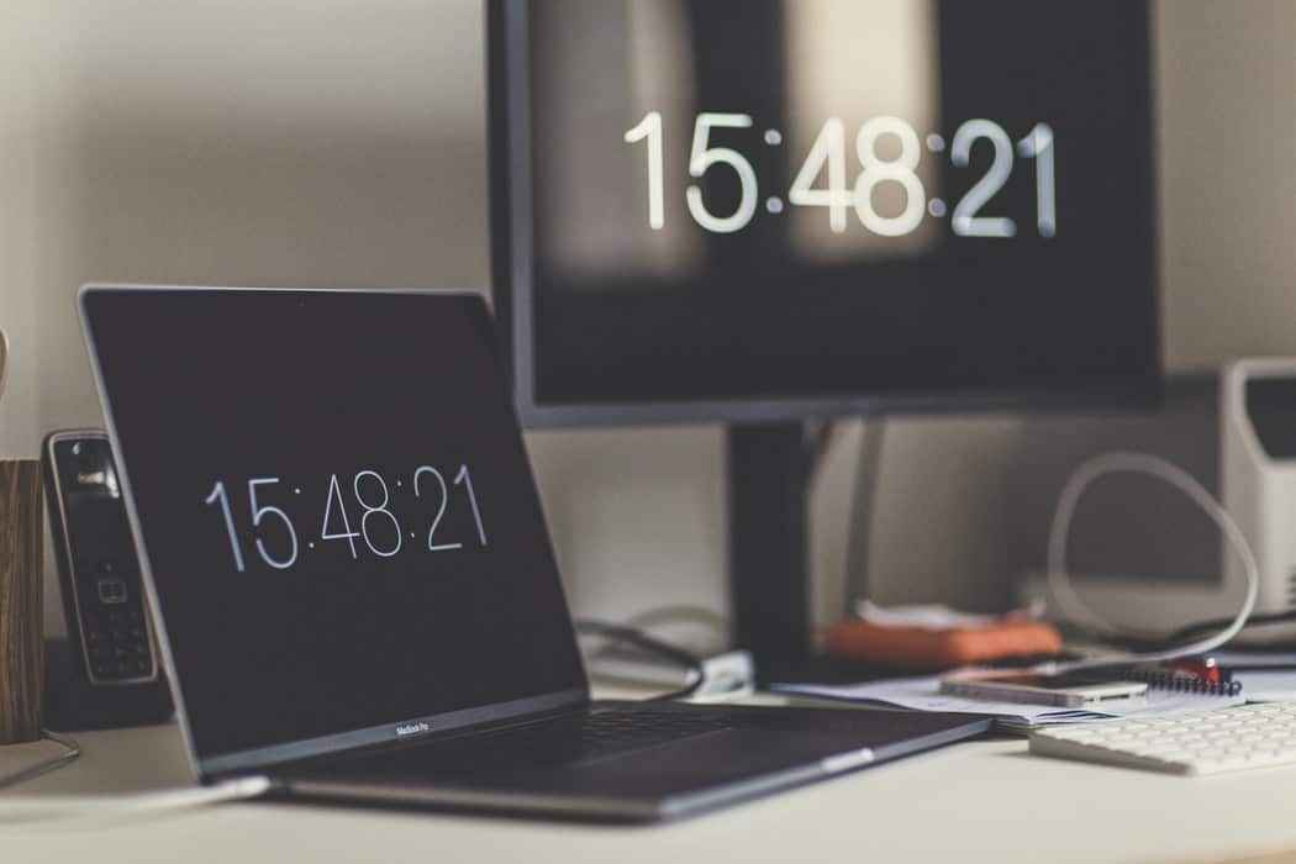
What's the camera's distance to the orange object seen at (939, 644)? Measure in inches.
56 inches

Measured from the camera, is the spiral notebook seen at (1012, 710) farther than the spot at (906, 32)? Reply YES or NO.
NO

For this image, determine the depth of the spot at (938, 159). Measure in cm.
148 centimeters

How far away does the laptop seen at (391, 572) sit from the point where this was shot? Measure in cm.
122 centimeters

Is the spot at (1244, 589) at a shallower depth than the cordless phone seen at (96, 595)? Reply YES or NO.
NO

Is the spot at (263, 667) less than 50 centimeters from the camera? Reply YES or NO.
NO

